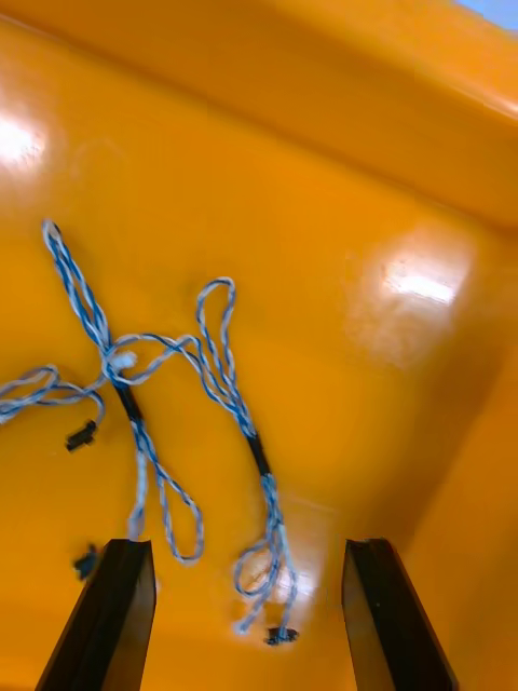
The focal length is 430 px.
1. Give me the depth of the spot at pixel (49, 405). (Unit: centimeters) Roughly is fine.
About 16 cm.
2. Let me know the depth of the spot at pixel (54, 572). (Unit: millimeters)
About 182 mm.
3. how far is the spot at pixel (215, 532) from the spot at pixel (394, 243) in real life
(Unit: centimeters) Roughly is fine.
About 14 cm.
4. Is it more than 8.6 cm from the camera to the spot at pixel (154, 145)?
Yes.
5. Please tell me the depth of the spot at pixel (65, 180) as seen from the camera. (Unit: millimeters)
About 146 mm.
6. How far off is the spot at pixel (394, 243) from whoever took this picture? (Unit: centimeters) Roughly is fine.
About 16 cm.
